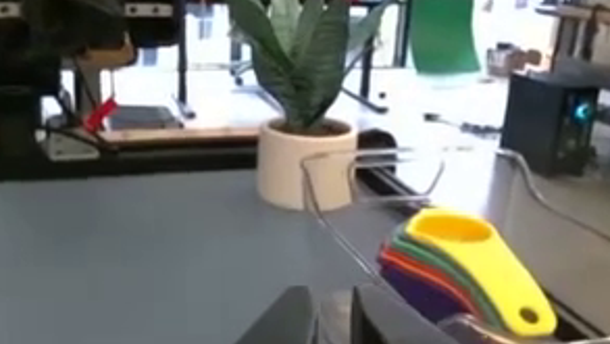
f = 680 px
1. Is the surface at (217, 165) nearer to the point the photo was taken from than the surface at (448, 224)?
no
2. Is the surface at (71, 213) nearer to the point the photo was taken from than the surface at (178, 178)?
yes
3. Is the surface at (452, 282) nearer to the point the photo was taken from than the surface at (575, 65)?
yes
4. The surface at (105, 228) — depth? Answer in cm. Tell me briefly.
Approximately 53.7 centimeters.
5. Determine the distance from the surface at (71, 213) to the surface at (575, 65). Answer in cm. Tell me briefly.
Looks like 385.7 centimeters.
